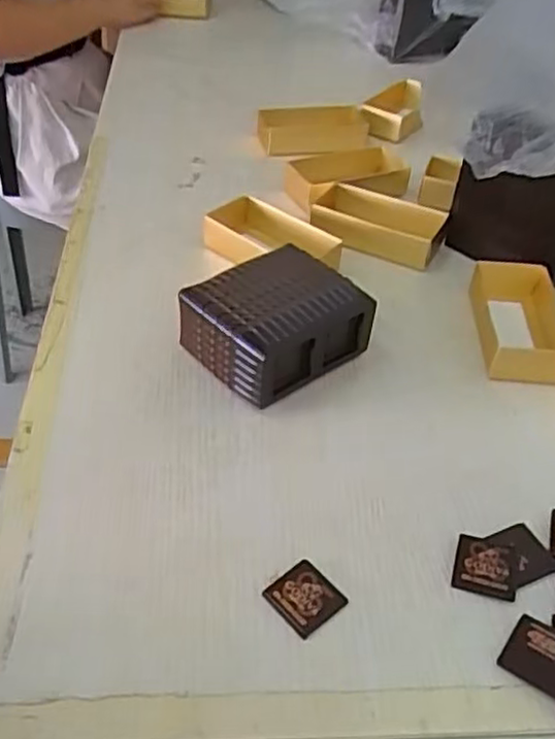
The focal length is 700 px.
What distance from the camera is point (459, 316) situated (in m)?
0.581

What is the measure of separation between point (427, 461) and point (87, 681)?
0.244 metres

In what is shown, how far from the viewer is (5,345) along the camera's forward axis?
5.688ft

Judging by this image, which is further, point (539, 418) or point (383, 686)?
point (539, 418)

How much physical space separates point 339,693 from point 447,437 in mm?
191

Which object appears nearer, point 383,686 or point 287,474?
point 383,686

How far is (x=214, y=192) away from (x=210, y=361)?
288mm

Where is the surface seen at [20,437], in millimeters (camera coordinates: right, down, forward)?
(-170, 45, 453)

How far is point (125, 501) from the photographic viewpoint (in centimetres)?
42.5

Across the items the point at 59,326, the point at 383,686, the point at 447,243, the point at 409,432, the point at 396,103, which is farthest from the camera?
the point at 396,103

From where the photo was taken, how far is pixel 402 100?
3.016ft

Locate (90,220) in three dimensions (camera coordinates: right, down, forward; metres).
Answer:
(-0.183, -0.146, 0.682)

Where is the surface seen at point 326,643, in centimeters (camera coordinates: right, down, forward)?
(2.5, 14.3, 35.9)

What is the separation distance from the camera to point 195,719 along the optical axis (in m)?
0.326

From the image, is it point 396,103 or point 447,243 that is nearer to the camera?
point 447,243

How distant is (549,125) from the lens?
0.572m

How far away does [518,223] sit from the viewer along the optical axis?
2.017 ft

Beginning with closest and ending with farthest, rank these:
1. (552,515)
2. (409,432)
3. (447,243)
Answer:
(552,515)
(409,432)
(447,243)

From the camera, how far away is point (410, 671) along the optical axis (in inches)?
13.83

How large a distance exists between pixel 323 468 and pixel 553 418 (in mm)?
172

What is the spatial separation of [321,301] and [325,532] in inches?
6.50

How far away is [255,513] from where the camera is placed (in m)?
0.422

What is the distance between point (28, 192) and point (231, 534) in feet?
3.276
